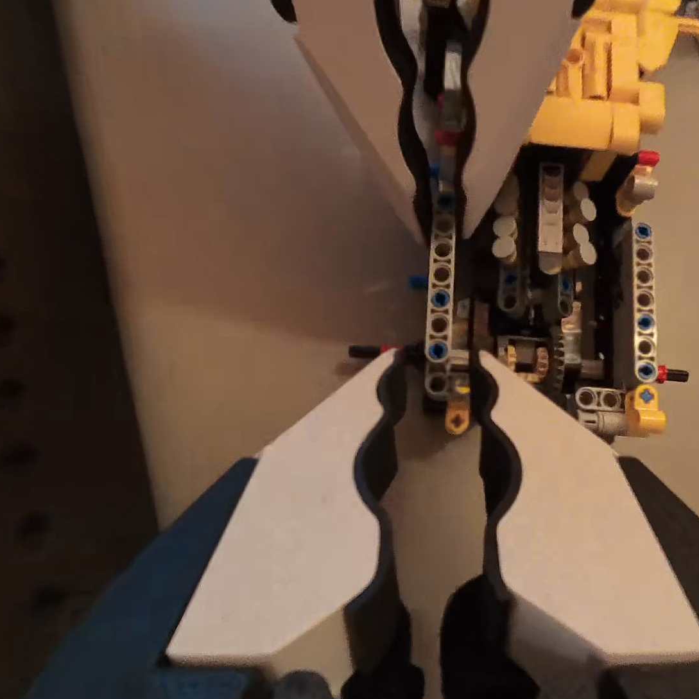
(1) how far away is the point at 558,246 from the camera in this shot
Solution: 157 millimetres
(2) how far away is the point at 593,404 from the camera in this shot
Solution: 153 millimetres
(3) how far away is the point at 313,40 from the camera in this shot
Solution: 128 millimetres
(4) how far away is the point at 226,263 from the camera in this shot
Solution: 213 millimetres
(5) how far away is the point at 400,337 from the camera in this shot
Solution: 200 millimetres
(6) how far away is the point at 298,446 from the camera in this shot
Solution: 100 millimetres
